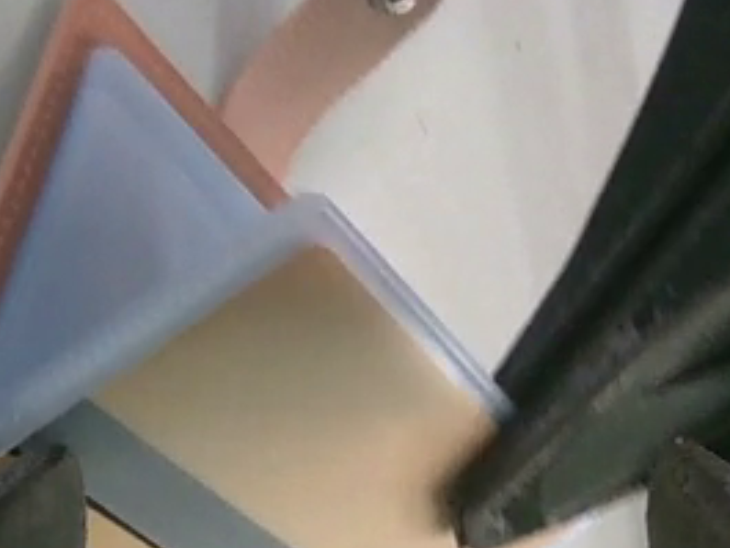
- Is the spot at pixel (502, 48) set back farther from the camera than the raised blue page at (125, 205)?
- Yep.
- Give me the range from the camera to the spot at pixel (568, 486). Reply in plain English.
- The distance between the lens and the spot at pixel (568, 486) is 6.8 inches.
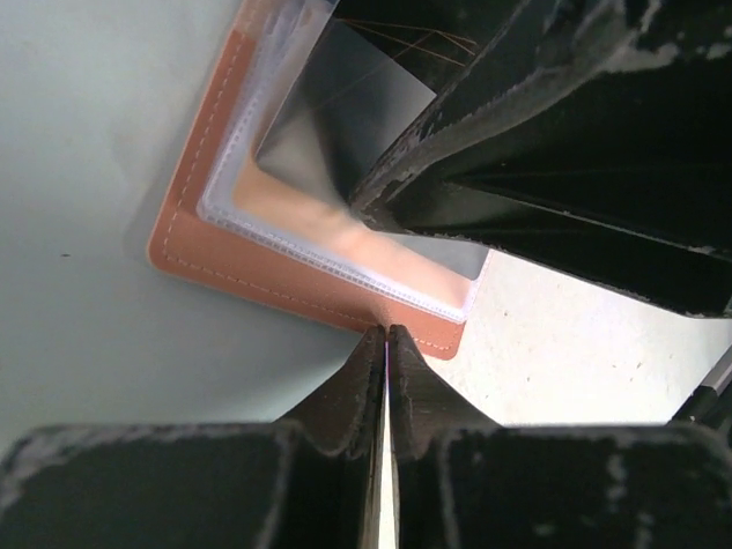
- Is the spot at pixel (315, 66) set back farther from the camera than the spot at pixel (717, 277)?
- Yep.
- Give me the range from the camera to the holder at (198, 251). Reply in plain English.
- The distance between the lens and the holder at (198, 251) is 4.7 inches.
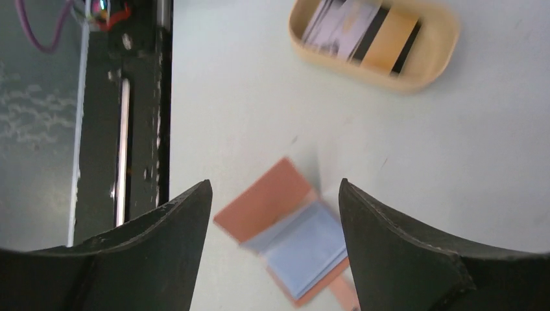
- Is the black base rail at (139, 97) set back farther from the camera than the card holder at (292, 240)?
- Yep.
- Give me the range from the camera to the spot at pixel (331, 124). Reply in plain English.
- The distance between the lens and the spot at pixel (331, 124) is 13.9 inches.
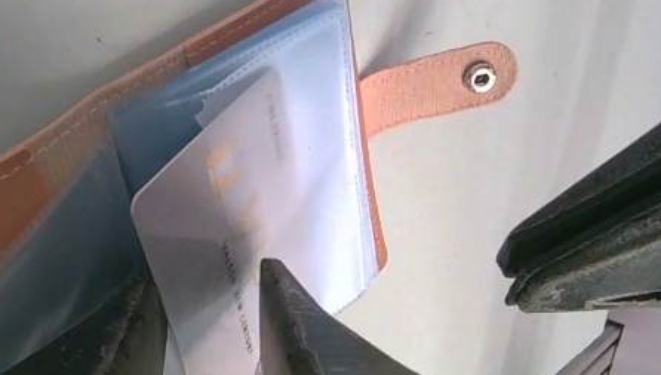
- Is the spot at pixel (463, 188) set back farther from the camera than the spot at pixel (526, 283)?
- Yep.
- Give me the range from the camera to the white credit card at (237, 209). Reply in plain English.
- The distance between the lens and the white credit card at (237, 209) is 5.6 inches.
